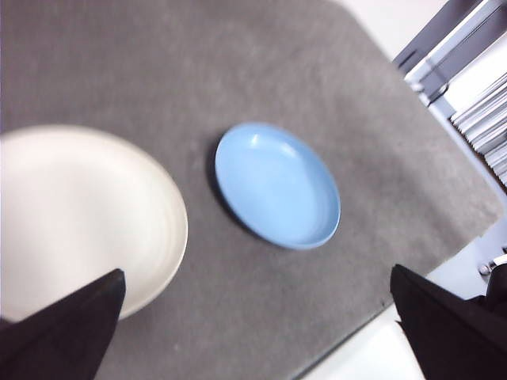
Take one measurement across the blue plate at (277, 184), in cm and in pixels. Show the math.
Actual span ≈ 19.6 cm
Edge pixels: (218, 144), (336, 229)
Span in pixels = √((336 - 218)² + (229 - 144)²) = 145 px
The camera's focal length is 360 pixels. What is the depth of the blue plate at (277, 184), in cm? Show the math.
Distance from the camera = focal length × actual span / span in pixels = 360 × 19.6 / 145 = 48.7 cm
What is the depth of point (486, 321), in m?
0.084
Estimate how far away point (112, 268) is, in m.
0.340
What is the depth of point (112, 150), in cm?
39.1
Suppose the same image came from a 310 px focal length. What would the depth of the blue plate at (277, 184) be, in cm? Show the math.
Distance from the camera = focal length × actual span / span in pixels = 310 × 19.6 / 145 = 41.9 cm
